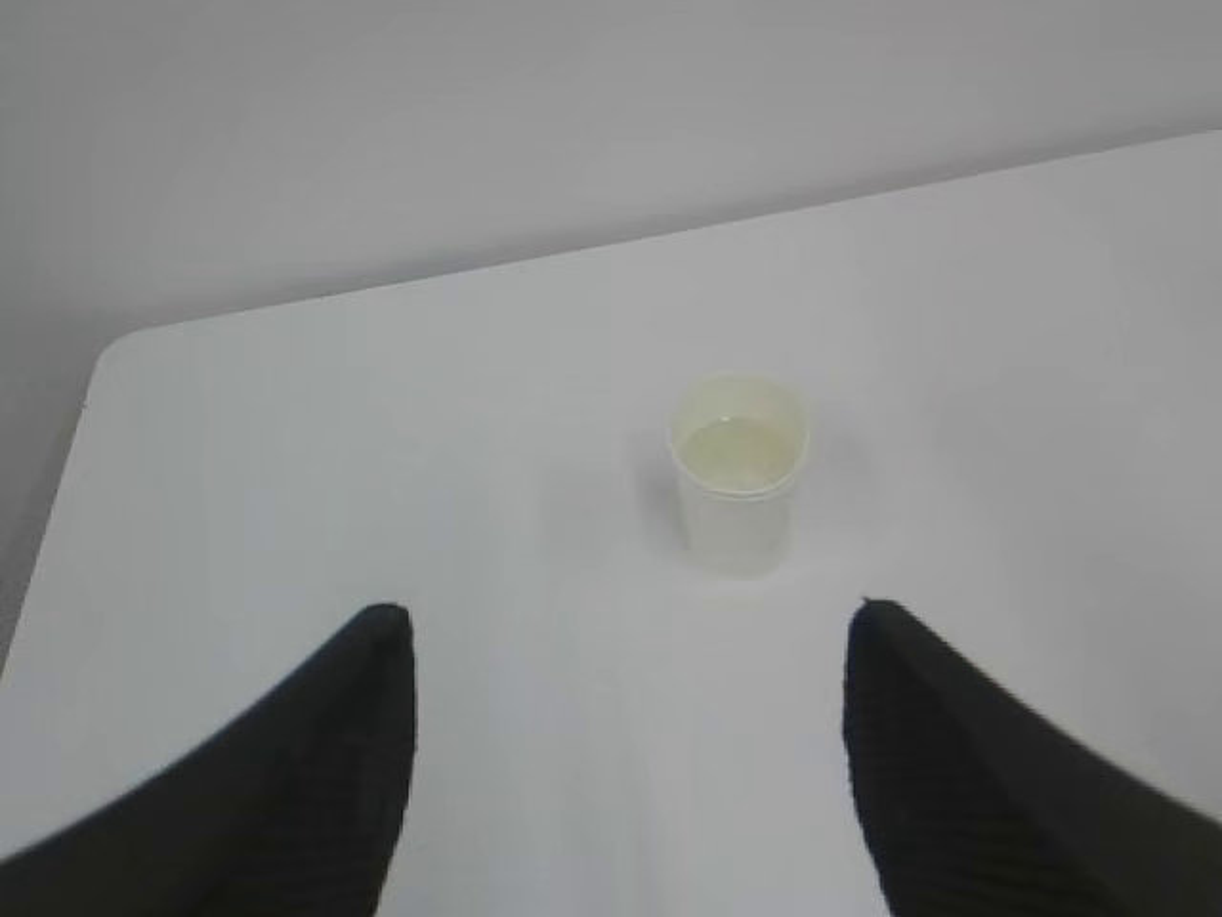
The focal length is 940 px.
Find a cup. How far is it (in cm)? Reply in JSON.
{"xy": [739, 430], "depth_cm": 47.2}
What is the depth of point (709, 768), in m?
0.416
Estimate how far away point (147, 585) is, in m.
0.514
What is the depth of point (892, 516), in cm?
49.8
